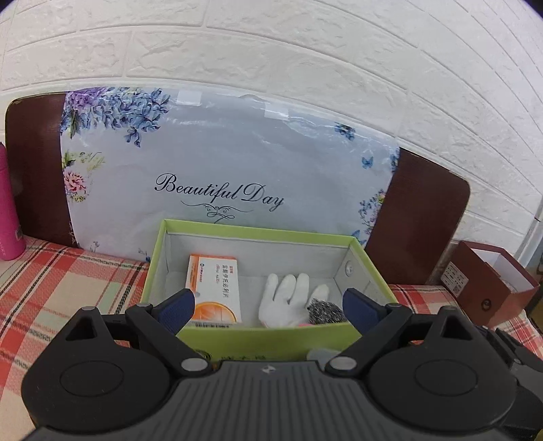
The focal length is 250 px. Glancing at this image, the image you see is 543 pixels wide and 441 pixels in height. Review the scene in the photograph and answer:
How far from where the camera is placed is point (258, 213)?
1.131 ft

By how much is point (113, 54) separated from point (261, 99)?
218 mm

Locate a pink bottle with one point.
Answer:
(8,210)

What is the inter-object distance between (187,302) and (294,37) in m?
0.315

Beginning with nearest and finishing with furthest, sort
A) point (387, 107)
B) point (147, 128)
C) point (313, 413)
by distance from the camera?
point (313, 413) < point (147, 128) < point (387, 107)

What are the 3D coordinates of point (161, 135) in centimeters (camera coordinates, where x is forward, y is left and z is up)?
(27.6, 13.0, 11.6)

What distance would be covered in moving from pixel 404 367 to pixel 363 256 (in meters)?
0.304

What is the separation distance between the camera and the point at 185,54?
247 millimetres

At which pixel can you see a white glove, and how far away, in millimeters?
(288, 299), 349 millimeters

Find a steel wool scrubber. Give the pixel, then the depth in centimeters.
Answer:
(324, 310), 31.7 centimeters

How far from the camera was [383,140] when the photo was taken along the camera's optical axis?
0.315 metres

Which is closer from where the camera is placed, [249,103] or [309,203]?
[249,103]

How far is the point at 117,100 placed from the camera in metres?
0.244

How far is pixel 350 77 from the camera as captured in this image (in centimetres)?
28.0

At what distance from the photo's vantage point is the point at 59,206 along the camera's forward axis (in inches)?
11.82

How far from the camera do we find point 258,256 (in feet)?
1.166

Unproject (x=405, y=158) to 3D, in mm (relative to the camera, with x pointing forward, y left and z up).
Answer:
(325, -205, 106)

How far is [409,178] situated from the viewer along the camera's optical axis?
1.118 feet

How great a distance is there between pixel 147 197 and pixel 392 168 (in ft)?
1.145

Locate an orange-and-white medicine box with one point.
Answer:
[214,288]

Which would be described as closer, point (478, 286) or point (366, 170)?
point (366, 170)

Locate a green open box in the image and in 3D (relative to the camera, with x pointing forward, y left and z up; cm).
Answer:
(268, 234), at (34.2, -0.1, -0.6)

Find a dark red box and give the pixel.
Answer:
[489, 288]
